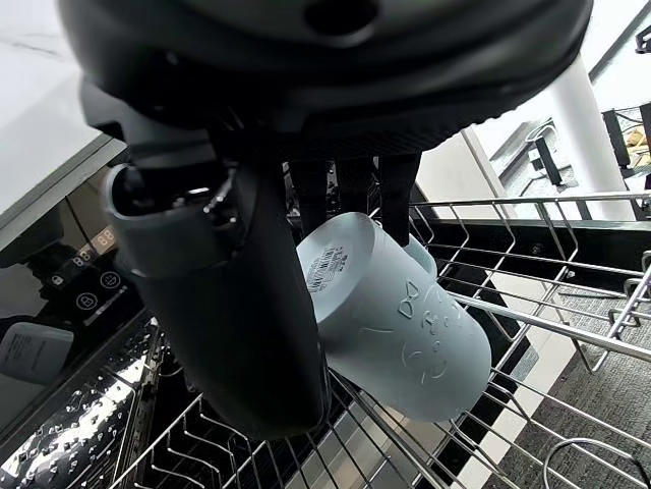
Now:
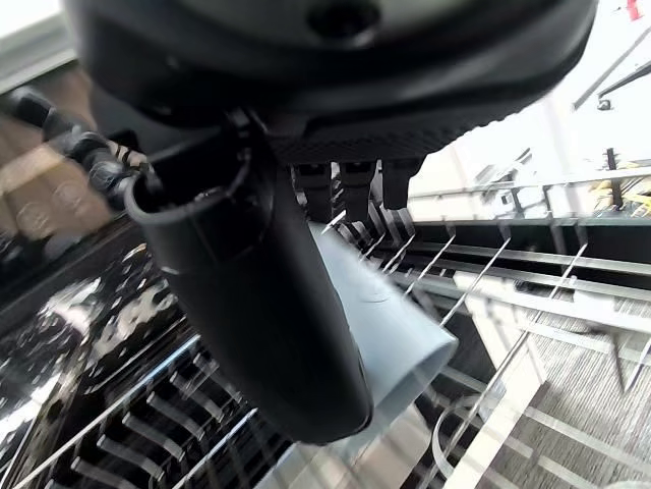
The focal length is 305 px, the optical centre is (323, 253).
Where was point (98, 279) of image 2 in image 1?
hidden
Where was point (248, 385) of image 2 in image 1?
on the gripper
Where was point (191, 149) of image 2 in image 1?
on the gripper
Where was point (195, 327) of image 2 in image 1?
on the gripper
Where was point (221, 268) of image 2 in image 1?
on the gripper
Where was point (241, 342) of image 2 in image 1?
on the gripper
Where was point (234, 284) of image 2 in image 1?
on the gripper
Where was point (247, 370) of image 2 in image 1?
on the gripper
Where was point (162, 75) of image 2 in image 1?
on the gripper
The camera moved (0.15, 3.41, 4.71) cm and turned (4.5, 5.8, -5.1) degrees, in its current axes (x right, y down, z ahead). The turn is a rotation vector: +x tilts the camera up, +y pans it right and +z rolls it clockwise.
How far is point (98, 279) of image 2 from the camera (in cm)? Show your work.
In image 1: hidden, so can't triangulate
Depth ≈ 21.8 cm
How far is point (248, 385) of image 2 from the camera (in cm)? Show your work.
In image 1: it moves with the camera, so can't triangulate
Depth ≈ 7.3 cm
